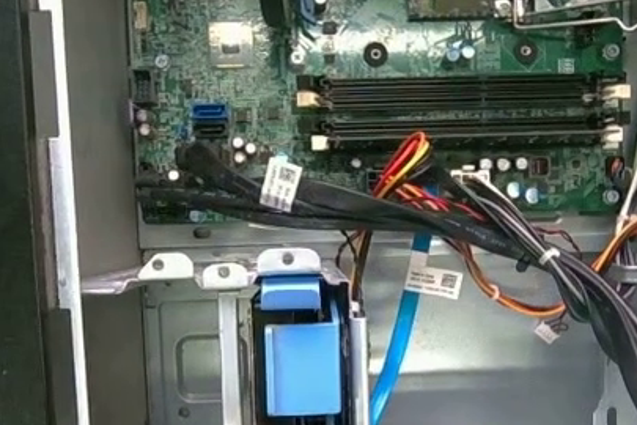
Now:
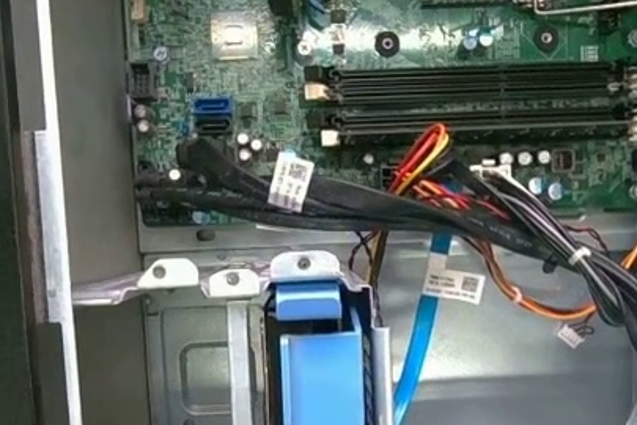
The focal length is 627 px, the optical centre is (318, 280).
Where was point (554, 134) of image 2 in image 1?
[531, 142]
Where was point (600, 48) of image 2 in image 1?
[576, 60]
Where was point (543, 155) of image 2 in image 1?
[521, 161]
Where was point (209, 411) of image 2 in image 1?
[203, 399]
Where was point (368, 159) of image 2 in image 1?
[356, 163]
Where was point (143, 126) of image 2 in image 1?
[145, 130]
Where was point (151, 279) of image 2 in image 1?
[150, 271]
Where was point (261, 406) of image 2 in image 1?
[249, 392]
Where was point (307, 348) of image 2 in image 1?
[289, 337]
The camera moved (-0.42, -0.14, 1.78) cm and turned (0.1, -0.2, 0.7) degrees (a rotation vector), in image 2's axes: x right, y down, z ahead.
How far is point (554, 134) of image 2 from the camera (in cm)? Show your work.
Same point in image 1: (531, 142)
Lens distortion: small
Without the rotation = (531, 142) rotated by (-0.1, 0.2, -0.7) degrees = (532, 140)
Parallax in x = 532 - 554 = -22 px
Pixels from centre = 532 - 318 = 214 px
Depth = (focal length * move right - pixels from centre * move ahead) / parallax = (627 * (-0.42) - 214 * 1.78) / (-22) = (-263.34 - 380.92) / (-22) = -644.26 / (-22) = 29.3 cm
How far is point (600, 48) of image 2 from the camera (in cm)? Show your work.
Same point in image 1: (576, 60)
Lens distortion: small
Without the rotation = (576, 60) rotated by (-0.1, 0.2, -0.7) degrees = (576, 58)
Parallax in x = 576 - 600 = -24 px
Pixels from centre = 576 - 318 = 258 px
Depth = (focal length * move right - pixels from centre * move ahead) / parallax = (627 * (-0.42) - 258 * 1.78) / (-24) = (-263.34 - 459.24) / (-24) = -722.58 / (-24) = 30.1 cm
